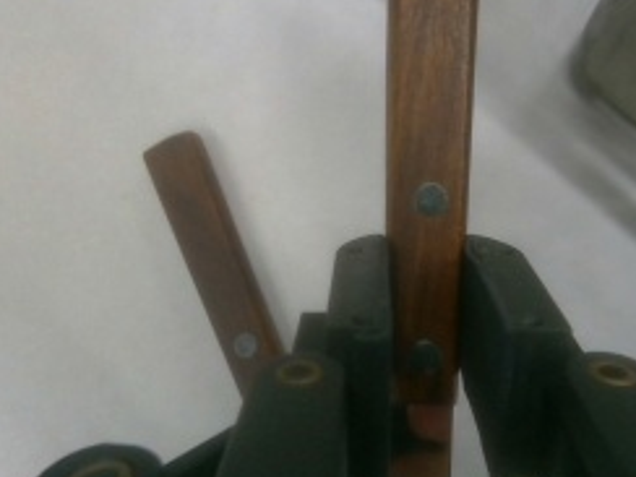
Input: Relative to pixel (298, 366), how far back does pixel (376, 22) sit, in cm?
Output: About 9.6 cm.
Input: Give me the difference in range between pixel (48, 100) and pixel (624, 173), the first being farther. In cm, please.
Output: About 3.3 cm.
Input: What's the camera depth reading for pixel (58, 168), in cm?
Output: About 17.6 cm.
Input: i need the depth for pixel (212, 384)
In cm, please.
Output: About 15.9 cm.
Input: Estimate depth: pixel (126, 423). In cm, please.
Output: About 16.2 cm.
